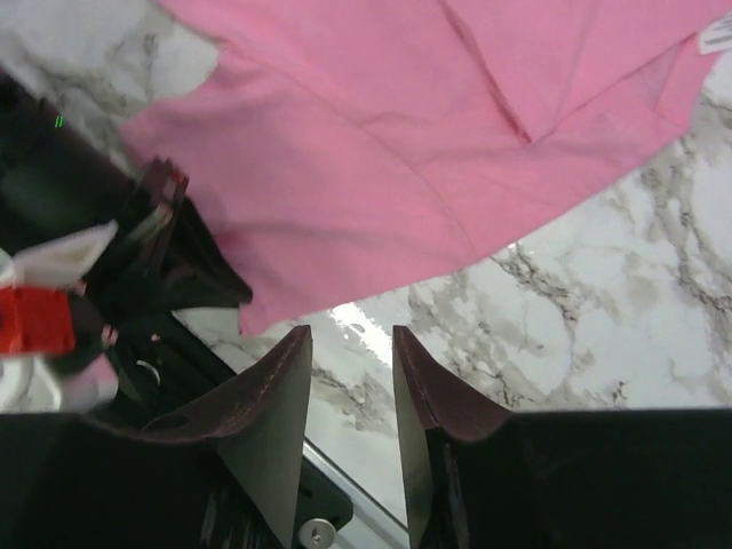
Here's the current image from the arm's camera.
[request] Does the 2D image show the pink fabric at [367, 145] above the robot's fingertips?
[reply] yes
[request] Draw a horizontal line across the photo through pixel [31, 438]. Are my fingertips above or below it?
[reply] above
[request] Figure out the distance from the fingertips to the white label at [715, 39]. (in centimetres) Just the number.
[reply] 30.7
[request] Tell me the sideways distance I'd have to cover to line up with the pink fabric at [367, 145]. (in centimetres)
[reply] right by 0.6
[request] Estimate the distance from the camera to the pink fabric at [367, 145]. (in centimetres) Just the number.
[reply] 29.2
